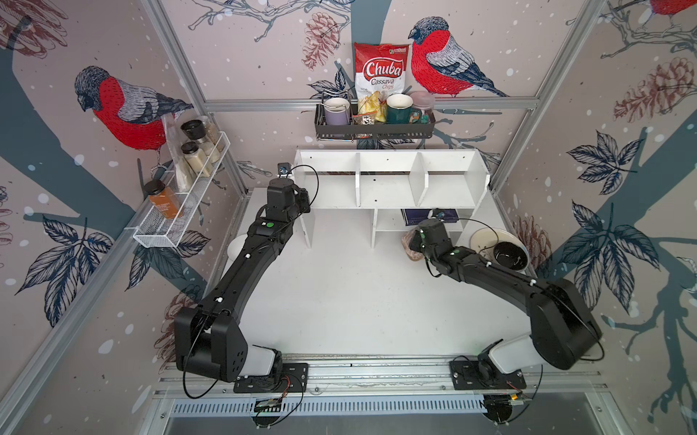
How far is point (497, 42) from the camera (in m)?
0.843
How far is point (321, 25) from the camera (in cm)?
79.7
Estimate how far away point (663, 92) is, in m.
0.585
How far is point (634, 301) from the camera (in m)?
0.656
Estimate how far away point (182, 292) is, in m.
0.853
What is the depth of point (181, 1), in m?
0.734
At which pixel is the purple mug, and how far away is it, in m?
(336, 112), 0.819 m
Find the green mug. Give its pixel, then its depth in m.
(399, 107), 0.809 m
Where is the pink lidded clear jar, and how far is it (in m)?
(424, 101), 0.863 m
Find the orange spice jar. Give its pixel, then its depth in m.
(164, 197), 0.664 m
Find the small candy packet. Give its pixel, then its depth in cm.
(368, 118), 85.9 cm
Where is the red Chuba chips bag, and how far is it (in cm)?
(380, 68), 79.6 cm
